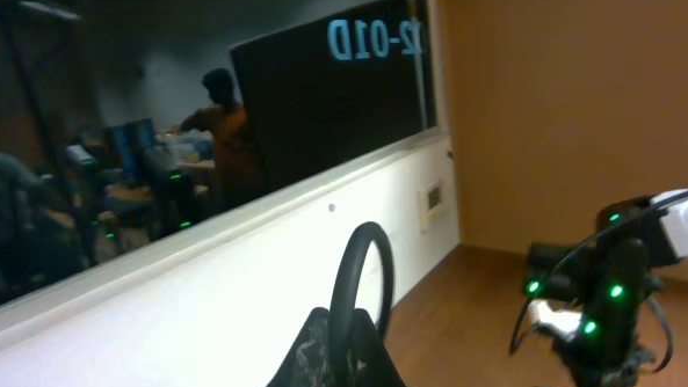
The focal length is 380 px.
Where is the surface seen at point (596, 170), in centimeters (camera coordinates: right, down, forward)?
(64.2, -5.7, 94.4)

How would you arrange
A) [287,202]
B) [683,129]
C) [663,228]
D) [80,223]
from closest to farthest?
[663,228] < [80,223] < [287,202] < [683,129]

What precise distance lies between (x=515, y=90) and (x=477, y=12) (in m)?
0.24

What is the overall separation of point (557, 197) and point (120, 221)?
1.03m

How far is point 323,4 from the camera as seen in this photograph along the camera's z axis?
788mm

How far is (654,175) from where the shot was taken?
0.87 metres

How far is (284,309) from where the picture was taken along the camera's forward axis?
69.1 centimetres

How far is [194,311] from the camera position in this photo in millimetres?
554

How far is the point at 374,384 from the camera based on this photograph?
0.06 metres

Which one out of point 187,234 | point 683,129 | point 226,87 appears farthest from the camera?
point 683,129

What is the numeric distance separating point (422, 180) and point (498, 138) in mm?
258

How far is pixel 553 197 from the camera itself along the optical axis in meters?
1.03

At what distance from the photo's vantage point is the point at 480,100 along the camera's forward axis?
107.8cm

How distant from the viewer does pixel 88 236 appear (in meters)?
0.50

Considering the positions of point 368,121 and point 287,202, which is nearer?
point 287,202

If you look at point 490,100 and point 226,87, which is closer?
point 226,87

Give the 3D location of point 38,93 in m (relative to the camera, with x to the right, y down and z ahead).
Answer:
(-0.377, -0.124, 0.464)

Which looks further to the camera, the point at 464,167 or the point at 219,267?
the point at 464,167

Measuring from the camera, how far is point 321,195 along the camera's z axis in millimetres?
748

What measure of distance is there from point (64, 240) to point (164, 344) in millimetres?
191

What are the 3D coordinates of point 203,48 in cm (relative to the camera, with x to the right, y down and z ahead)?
(-22.5, -23.3, 60.5)

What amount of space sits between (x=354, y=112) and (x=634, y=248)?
628 mm

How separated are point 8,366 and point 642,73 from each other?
3.921 feet
